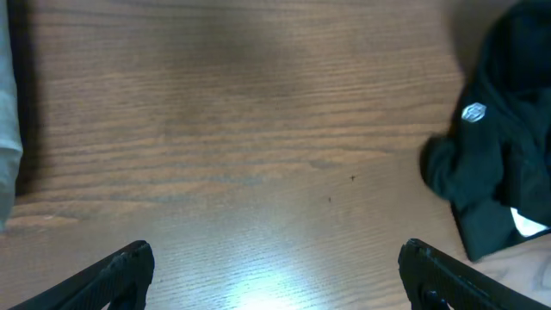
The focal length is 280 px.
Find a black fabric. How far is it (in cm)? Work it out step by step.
Position in the image: (486, 167)
Edges: (486, 40), (486, 254)
Apparent size = 254 − 40 = 214 px
Actual size ≈ 28.1 cm
Depth = focal length × actual size ÷ apparent size = 280 × 28.1 ÷ 214 = 36.8 cm
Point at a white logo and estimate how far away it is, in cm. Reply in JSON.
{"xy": [473, 113], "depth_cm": 35.2}
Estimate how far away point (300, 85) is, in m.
0.325
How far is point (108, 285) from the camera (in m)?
0.070
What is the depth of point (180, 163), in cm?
29.1
